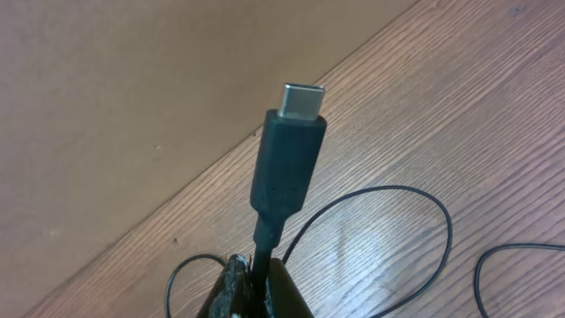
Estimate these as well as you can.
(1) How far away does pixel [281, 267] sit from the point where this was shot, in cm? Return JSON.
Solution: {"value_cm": 8.6}
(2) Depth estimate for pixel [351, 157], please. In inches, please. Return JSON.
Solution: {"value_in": 18.3}
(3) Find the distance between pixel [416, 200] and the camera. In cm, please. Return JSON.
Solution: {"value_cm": 42.4}
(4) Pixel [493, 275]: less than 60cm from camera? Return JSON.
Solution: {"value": true}
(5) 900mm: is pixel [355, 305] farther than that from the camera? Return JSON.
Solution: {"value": false}
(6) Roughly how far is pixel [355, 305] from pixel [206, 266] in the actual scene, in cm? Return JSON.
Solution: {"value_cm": 21.2}
